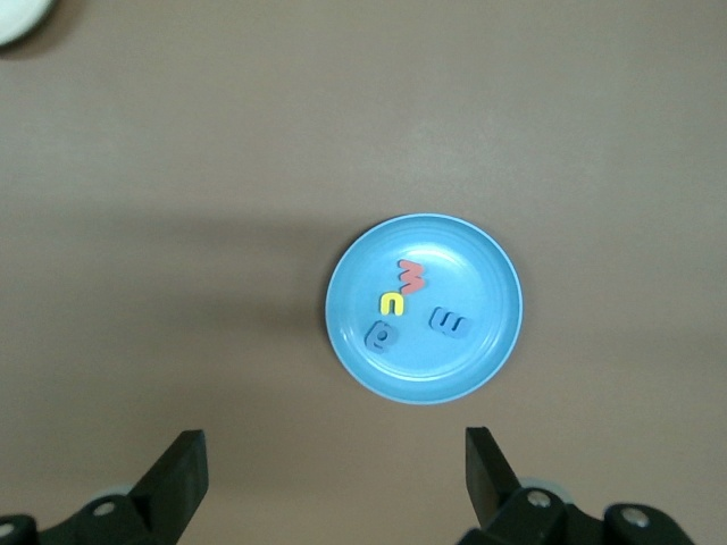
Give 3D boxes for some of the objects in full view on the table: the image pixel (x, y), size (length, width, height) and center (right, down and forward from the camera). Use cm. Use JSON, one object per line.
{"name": "blue plate", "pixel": [422, 308], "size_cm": [19.2, 19.1, 1.8], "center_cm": [6.1, 3.9, 45.4]}

